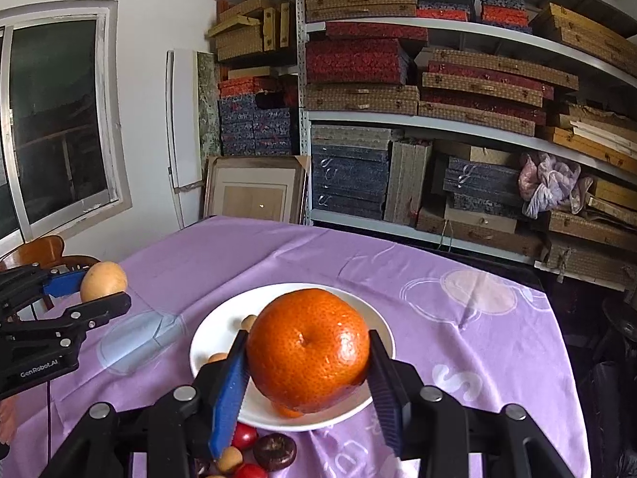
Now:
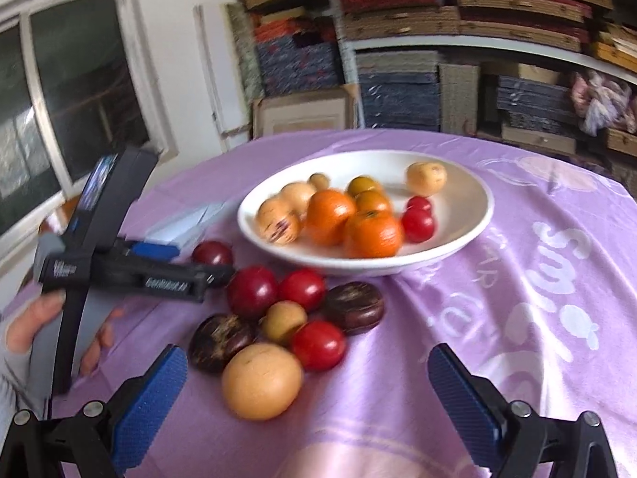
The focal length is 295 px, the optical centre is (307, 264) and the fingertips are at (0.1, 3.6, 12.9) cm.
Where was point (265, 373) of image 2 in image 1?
out of view
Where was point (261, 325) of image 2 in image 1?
[214, 463]
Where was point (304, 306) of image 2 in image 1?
[242, 448]
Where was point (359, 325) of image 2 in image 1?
[277, 467]
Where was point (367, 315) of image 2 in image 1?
[282, 462]
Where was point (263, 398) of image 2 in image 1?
out of view
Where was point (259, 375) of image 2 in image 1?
out of view
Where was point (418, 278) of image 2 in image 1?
[323, 428]
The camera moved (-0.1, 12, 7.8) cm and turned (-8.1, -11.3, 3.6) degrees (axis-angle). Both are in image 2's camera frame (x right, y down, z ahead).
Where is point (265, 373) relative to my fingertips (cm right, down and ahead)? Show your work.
In image 1: out of view, so can't triangulate
Estimated depth ≈ 14.4 cm
Right of the camera ≈ -2.2 cm
Down from the camera ≈ 5.6 cm
From the fingertips = (right, down, depth) - fingertips = (-2.2, 5.6, 14.4) - (0.1, 3.6, 12.9) = (-2.3, 2.0, 1.5) cm
Between the fingers? no
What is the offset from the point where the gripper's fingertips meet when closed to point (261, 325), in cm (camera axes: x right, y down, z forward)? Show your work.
In image 1: (214, 463)
Lens distortion: too large to triangulate
Estimated depth ≈ 19.0 cm
Right of the camera = (x - centre x) · depth / focal length = (261 - 307) · 19.0 / 295 = -3.0 cm
Down from the camera = (y - centre y) · depth / focal length = (325 - 264) · 19.0 / 295 = 3.9 cm
From the fingertips = (right, down, depth) - fingertips = (-3.0, 3.9, 19.0) - (0.1, 3.6, 12.9) = (-3.1, 0.3, 6.1) cm
Between the fingers? no
